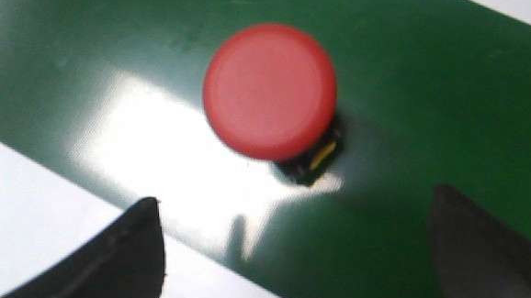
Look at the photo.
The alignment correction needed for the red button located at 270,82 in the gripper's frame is 8 mm to the left and 34 mm up.
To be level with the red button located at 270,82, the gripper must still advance 17 mm.
